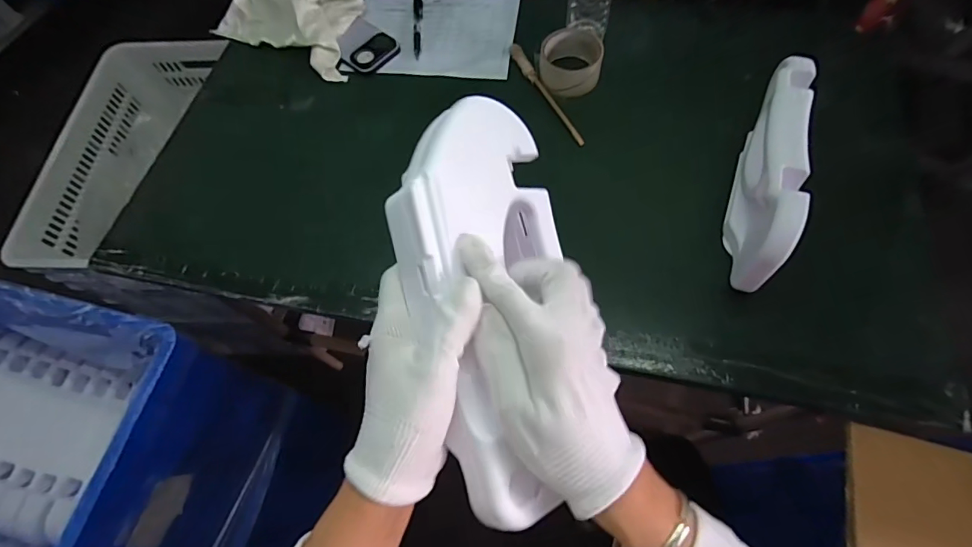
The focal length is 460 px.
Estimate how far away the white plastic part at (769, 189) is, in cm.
52.1
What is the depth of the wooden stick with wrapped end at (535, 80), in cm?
67.4
